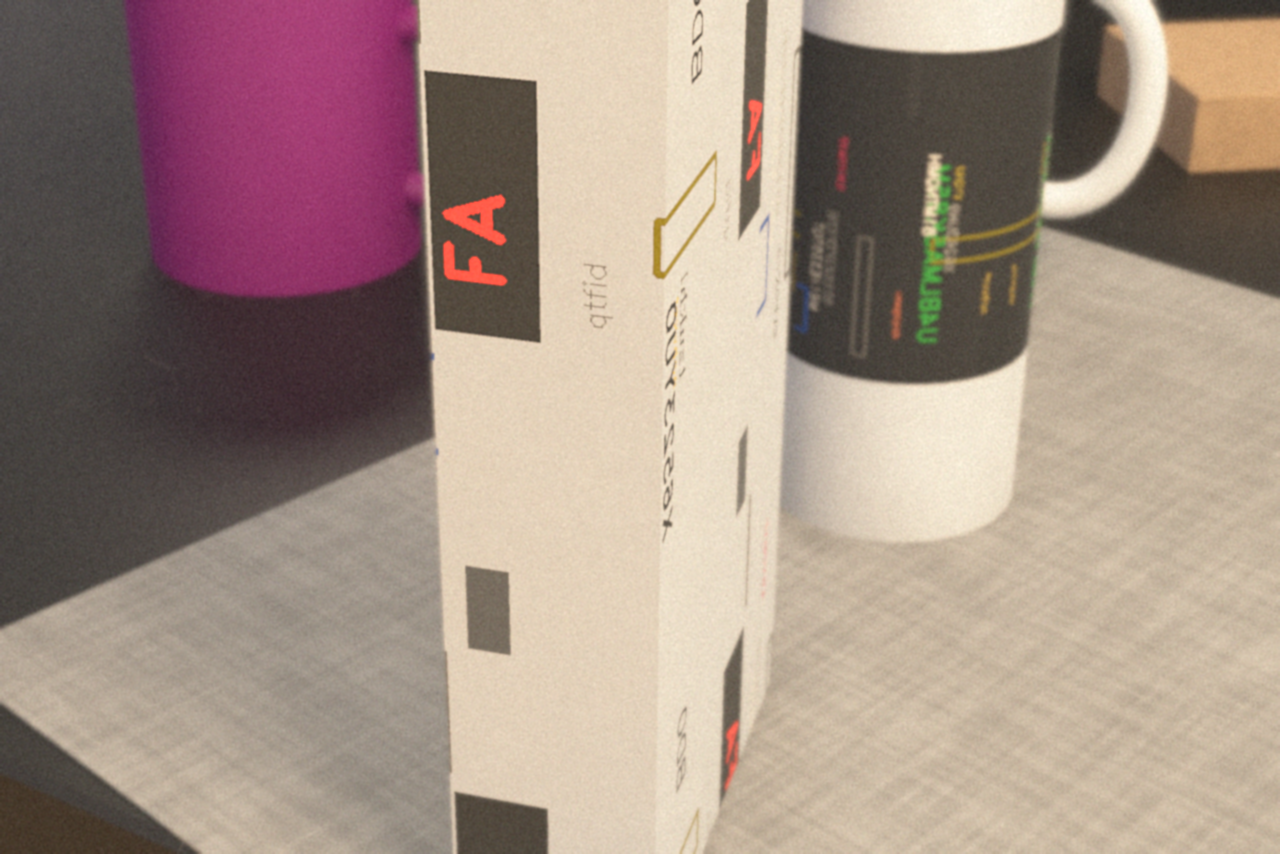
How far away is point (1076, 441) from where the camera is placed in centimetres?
50.3

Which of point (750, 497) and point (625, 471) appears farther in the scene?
point (750, 497)

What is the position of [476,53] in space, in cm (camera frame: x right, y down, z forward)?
(-2.2, -5.0, 26.6)

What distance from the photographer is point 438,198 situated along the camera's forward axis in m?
0.277

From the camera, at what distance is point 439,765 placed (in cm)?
38.2

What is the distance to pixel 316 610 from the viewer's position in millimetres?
430

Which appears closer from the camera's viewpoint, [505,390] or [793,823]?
[505,390]

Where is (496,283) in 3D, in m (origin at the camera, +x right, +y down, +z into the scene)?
(-0.020, -0.020, 0.281)

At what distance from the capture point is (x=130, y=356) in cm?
54.4

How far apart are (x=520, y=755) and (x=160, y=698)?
11.4cm

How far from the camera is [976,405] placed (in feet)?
1.465

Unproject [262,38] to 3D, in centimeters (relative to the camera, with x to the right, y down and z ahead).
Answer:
(-10.3, -10.6, 54.6)

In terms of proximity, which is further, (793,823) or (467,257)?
(793,823)

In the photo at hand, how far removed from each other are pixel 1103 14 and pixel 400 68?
0.391 m

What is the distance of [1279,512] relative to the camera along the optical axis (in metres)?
0.472

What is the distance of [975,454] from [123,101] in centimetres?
41.1

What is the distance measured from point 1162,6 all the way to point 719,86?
630 mm

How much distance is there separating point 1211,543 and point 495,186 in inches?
9.67

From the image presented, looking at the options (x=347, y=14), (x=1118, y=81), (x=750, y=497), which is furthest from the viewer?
(x=1118, y=81)

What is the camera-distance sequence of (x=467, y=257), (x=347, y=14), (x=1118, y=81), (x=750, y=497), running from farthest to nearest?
1. (x=1118, y=81)
2. (x=347, y=14)
3. (x=750, y=497)
4. (x=467, y=257)

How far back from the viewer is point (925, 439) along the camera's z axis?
446 mm

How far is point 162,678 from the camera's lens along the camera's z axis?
16.02 inches

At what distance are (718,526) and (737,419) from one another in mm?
18
